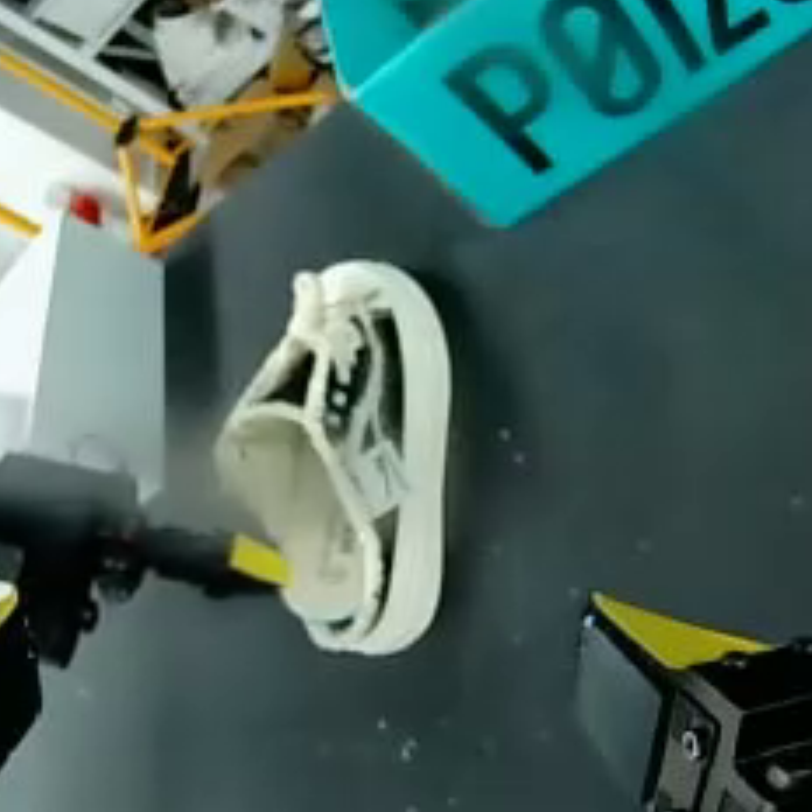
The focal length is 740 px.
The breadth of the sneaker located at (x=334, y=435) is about 13 centimeters.
